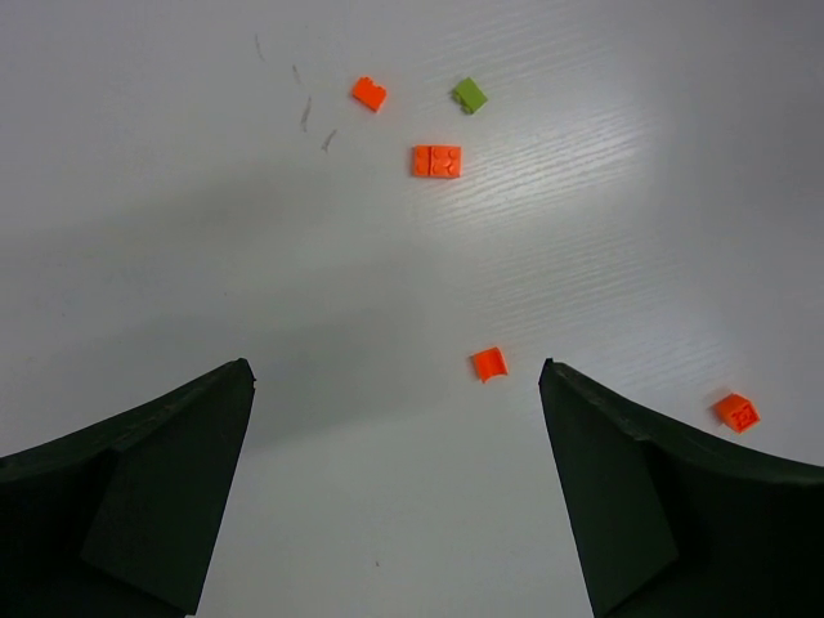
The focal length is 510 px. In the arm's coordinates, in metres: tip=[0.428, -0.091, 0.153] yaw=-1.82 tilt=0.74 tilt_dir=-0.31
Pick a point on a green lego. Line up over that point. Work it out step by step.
Green lego: at (468, 95)
Where the gripper would land: (390, 308)
Gap right in the picture ≈ 0.042 m
Gap up in the picture ≈ 0.114 m
Picture right, in the arm's axes = (cos(yaw), sin(yaw)) = (cos(-1.82), sin(-1.82)) = (-0.247, -0.969)
Picture up, in the arm's axes = (-sin(yaw), cos(yaw)) = (0.969, -0.247)
Move = gap right × picture right + gap up × picture up = 0.042 × (-0.247, -0.969) + 0.114 × (0.969, -0.247) = (0.100, -0.069) m
Goal = tip + move = (0.428, -0.091) + (0.100, -0.069) = (0.528, -0.160) m
Distance to move = √(0.100² + (-0.069)²) = 0.121 m
Lined up already (within 0.02 m)? 0.121 ≥ 0.02, so no
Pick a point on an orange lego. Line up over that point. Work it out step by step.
Orange lego: at (737, 411)
Where the gripper would land: (390, 308)
Gap right in the picture ≈ 0.211 m
Gap up in the picture ≈ -0.067 m
Picture right, in the arm's axes = (cos(yaw), sin(yaw)) = (cos(-1.82), sin(-1.82)) = (-0.247, -0.969)
Picture up, in the arm's axes = (-sin(yaw), cos(yaw)) = (0.969, -0.247)
Move = gap right × picture right + gap up × picture up = 0.211 × (-0.247, -0.969) + (-0.067) × (0.969, -0.247) = (-0.117, -0.188) m
Goal = tip + move = (0.428, -0.091) + (-0.117, -0.188) = (0.311, -0.279) m
Distance to move = √((-0.117)² + (-0.188)²) = 0.221 m
Lined up already (within 0.02 m)? 0.221 ≥ 0.02, so no
